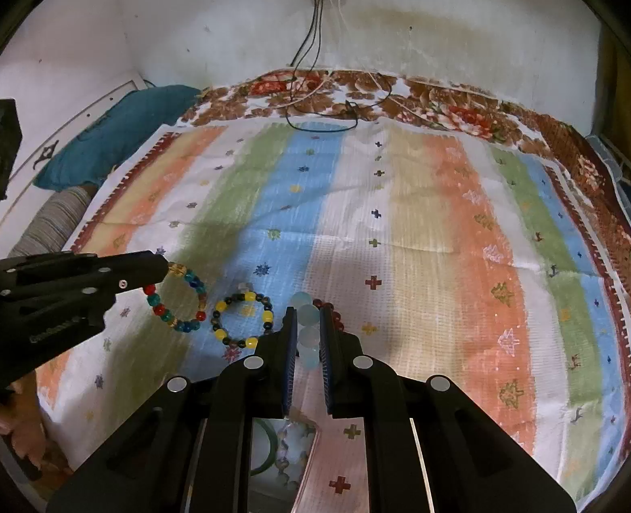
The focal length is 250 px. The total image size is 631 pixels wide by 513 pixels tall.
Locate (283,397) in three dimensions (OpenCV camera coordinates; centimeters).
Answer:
(-1.0, 4.4, 6.8)

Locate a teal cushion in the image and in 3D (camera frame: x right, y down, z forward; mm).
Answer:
[123,126], at (-630, -430, 549)

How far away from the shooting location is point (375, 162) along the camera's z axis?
1.469 ft

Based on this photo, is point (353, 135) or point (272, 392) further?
point (353, 135)

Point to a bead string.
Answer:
(286, 448)

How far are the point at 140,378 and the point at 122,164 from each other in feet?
2.14

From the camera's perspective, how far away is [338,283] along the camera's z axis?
29.6 centimetres

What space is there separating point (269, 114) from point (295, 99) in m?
0.11

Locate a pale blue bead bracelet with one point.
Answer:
(308, 335)

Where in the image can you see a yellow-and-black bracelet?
(242, 319)

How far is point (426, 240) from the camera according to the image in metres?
0.32

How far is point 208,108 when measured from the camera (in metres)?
0.71

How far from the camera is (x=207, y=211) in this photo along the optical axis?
398mm

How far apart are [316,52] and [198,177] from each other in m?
0.63

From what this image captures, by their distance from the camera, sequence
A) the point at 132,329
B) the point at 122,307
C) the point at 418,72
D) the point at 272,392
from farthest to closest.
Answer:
the point at 418,72
the point at 122,307
the point at 132,329
the point at 272,392

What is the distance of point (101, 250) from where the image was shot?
0.36 meters

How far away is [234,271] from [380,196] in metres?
0.25

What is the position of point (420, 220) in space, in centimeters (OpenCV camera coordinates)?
(15.8, -5.4, 34.8)

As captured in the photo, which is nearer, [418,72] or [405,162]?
[405,162]

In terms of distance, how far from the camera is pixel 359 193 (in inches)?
15.24

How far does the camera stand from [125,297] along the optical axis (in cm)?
29.4
